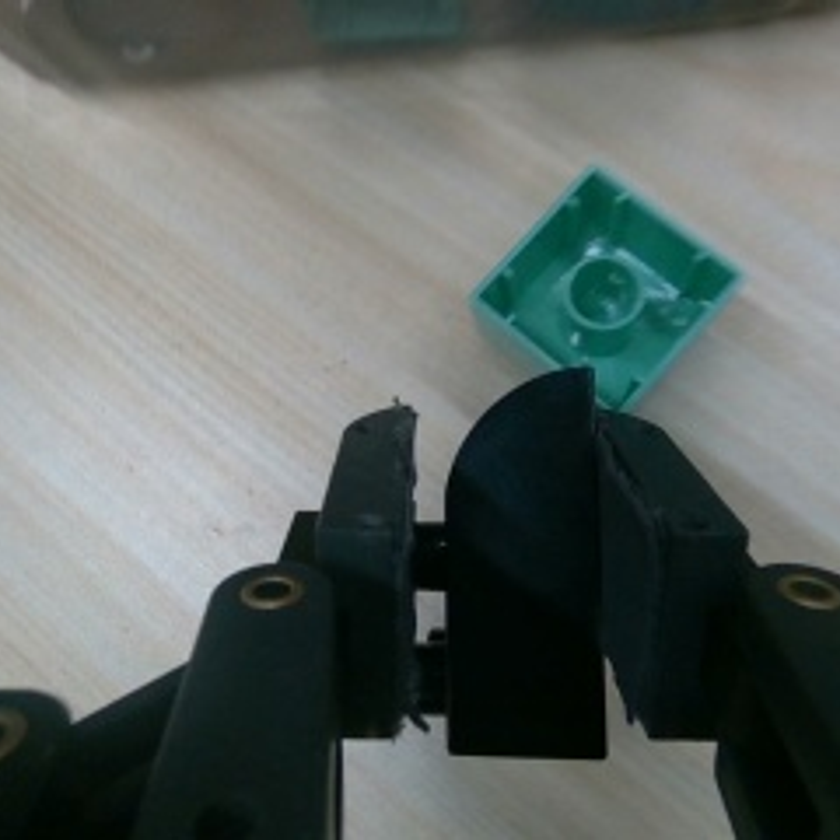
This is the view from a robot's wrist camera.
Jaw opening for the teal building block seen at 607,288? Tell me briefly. Edge to edge, the teal building block seen at 607,288 spans 3.2 cm.
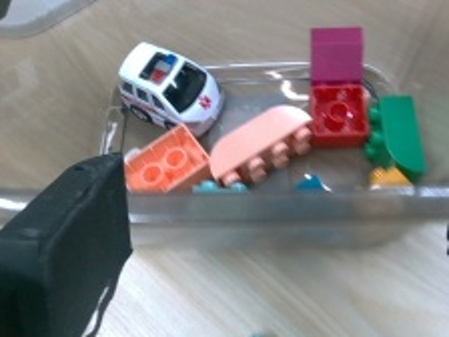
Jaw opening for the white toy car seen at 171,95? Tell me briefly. Edge to edge, the white toy car seen at 171,95 spans 4.3 cm.
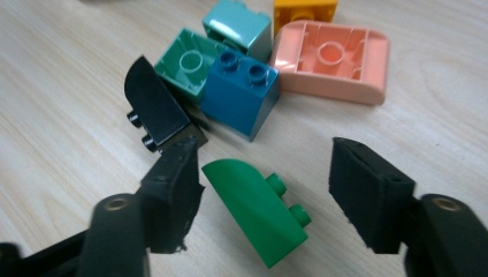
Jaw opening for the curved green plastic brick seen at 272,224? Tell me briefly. Edge to edge, the curved green plastic brick seen at 272,224 spans 2.5 cm.
